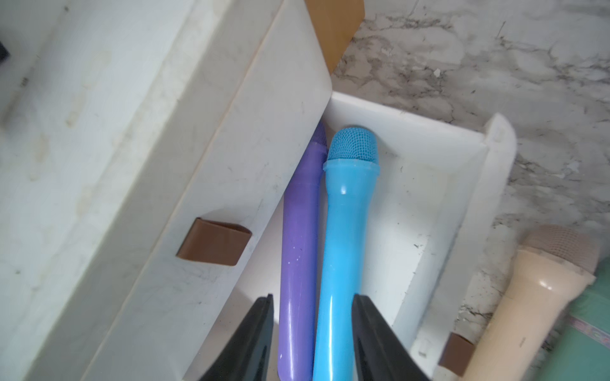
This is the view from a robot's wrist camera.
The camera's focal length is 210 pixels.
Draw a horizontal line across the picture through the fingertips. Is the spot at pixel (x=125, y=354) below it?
Yes.
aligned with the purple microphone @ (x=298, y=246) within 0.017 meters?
no
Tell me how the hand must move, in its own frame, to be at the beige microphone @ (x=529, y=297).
In the gripper's frame, the offset from the fingertips to the beige microphone @ (x=529, y=297) is 0.197 meters to the right, 0.078 meters down and 0.069 meters forward.
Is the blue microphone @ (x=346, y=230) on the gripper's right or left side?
It's right for the blue microphone @ (x=346, y=230).
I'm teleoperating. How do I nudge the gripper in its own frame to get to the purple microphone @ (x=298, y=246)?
Go 0.008 meters to the left, 0.039 meters down and 0.086 meters forward.
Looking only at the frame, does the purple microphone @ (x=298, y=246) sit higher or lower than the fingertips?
The purple microphone @ (x=298, y=246) is higher in the frame.
